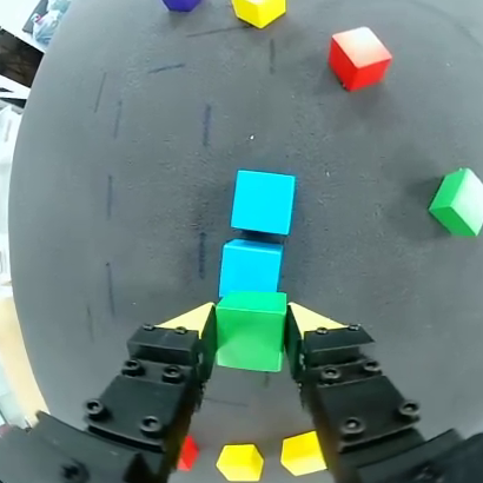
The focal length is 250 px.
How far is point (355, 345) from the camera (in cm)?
6.5
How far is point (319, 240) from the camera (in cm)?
14.8
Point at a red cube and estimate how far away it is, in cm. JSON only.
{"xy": [358, 57], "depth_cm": 11.7}
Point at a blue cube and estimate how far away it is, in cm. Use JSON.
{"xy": [264, 194], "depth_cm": 12.5}
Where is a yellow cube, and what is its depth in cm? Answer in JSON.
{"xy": [258, 0], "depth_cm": 12.9}
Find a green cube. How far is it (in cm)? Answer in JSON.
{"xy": [251, 318], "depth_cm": 9.5}
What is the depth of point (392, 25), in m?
0.140
